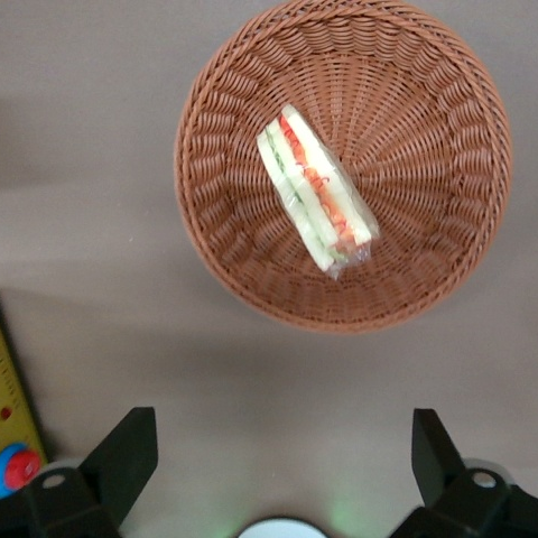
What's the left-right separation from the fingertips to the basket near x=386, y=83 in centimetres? right 7.2 centimetres
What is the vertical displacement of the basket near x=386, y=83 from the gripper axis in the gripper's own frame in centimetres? up 18.2 centimetres
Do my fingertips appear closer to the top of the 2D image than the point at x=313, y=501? yes
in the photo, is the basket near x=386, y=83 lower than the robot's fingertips no
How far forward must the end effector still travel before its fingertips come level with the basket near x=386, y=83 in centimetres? 25.3 centimetres
